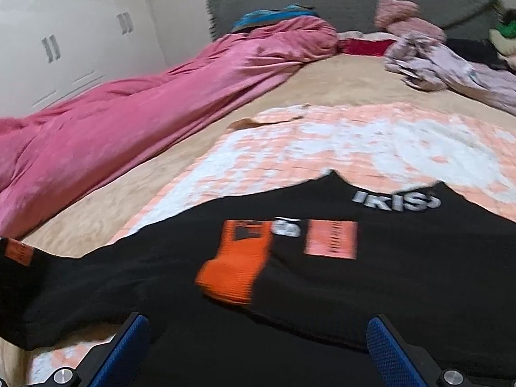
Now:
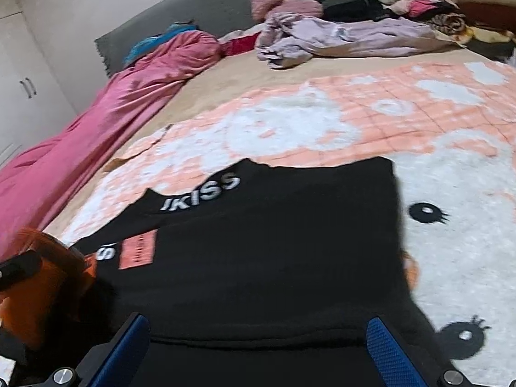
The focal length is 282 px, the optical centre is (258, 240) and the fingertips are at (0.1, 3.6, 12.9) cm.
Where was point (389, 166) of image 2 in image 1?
out of view
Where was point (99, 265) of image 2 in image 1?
[276, 240]
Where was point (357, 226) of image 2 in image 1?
out of view
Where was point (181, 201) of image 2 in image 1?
[380, 201]
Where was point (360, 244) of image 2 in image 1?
out of view
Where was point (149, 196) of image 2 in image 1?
[334, 180]
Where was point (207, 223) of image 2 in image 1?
[413, 235]
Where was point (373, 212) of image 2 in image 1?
out of view
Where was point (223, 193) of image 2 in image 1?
[426, 209]
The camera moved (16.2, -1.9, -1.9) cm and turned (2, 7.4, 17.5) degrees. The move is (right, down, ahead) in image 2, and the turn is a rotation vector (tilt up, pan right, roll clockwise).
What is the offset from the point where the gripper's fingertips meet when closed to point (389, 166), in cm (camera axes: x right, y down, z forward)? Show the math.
Same point in image 1: out of view, so can't triangulate
Depth ≈ 22.6 cm
Right of the camera ≈ 11.6 cm
Down from the camera ≈ -6.6 cm
From the fingertips = (right, down, depth) − fingertips = (11.6, -6.6, 22.6) − (0.1, 3.6, 12.9) = (11.5, -10.2, 9.7) cm
Is that point where the fingertips would close? no
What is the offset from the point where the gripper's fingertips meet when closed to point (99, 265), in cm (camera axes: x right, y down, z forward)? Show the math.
Same point in image 1: (276, 240)
Lens distortion: too large to triangulate
Depth ≈ 28.2 cm
Right of the camera ≈ -18.0 cm
Down from the camera ≈ 2.8 cm
From the fingertips = (right, down, depth) − fingertips = (-18.0, 2.8, 28.2) − (0.1, 3.6, 12.9) = (-18.1, -0.8, 15.3) cm
Is that point where the fingertips would close? no
